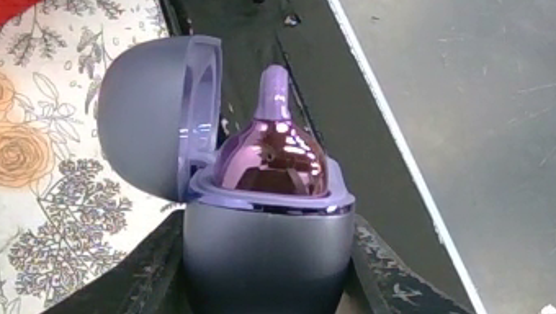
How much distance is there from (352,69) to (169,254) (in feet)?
1.306

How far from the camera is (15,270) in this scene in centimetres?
33.2

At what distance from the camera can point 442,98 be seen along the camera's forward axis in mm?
517

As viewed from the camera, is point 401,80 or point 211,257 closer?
point 211,257

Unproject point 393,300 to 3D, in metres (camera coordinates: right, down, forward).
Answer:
(0.015, 0.018, 0.090)

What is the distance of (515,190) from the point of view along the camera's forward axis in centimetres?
49.6

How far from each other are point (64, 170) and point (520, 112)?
13.84 inches

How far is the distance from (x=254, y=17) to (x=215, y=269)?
15.48 inches

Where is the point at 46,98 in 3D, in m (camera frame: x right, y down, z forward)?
(-0.128, -0.032, 0.389)

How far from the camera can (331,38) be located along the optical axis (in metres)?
0.502

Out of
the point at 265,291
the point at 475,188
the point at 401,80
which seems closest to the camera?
the point at 265,291

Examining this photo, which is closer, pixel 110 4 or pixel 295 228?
pixel 295 228

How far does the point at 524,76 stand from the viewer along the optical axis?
57.5 cm

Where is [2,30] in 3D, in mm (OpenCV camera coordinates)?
(-159, -73, 402)

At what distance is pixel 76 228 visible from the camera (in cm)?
35.6

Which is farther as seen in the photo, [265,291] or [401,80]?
[401,80]

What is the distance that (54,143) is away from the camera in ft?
1.235

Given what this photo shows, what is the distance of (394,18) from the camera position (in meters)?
0.548

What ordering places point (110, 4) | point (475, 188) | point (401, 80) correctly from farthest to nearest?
1. point (401, 80)
2. point (475, 188)
3. point (110, 4)

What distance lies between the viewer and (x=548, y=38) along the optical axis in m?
0.621

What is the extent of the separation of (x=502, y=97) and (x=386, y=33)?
105mm

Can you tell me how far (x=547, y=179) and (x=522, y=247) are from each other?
0.073 m

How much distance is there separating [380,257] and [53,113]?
312 millimetres
